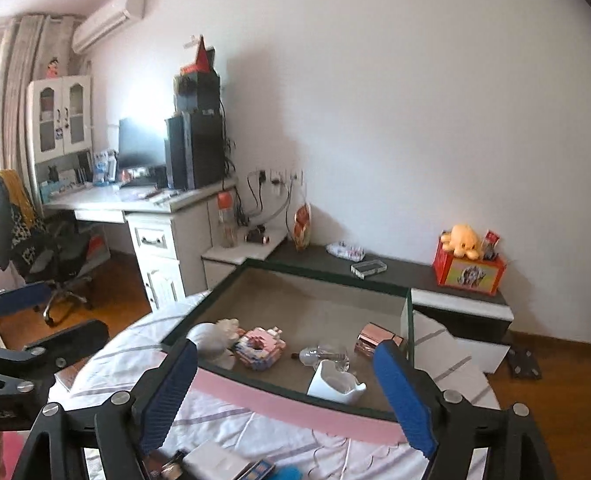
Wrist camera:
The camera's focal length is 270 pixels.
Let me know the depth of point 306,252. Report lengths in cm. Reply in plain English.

The distance between the lens and point 306,252 is 132.8 cm.

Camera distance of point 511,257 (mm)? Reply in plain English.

Measured from the camera, point 511,257 is 1099 mm away.

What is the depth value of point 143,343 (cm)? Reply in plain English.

In this image, the depth of point 143,343 is roughly 32.0 cm.

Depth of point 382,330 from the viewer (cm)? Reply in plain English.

From the lens, point 382,330 is about 31.5 cm away.

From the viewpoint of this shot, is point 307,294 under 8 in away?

No.

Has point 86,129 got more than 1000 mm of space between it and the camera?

Yes.

